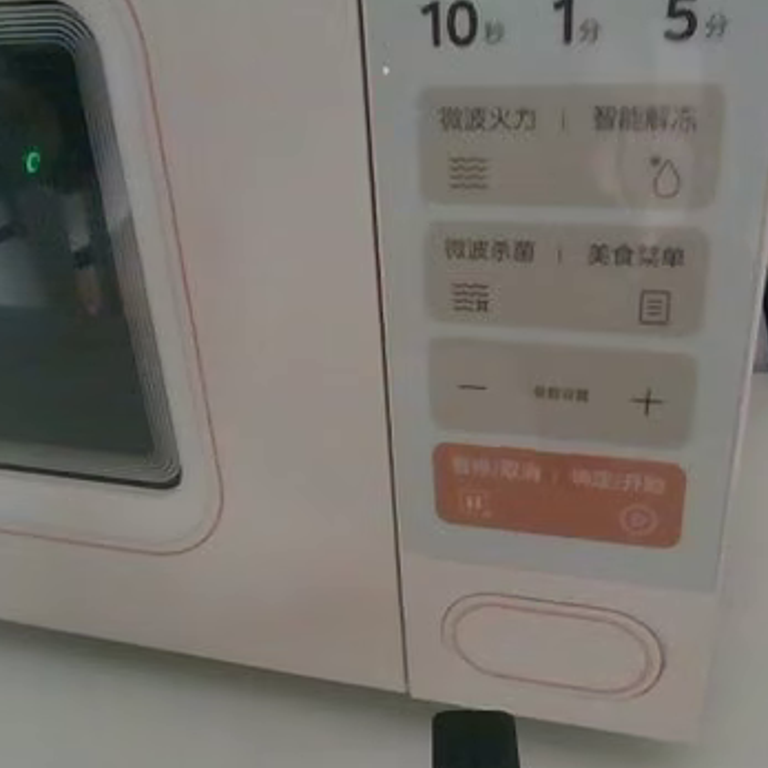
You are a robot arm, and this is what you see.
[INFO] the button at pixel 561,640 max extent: 6 cm
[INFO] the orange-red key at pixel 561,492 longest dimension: 6 cm
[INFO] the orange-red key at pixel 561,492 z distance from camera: 20 cm
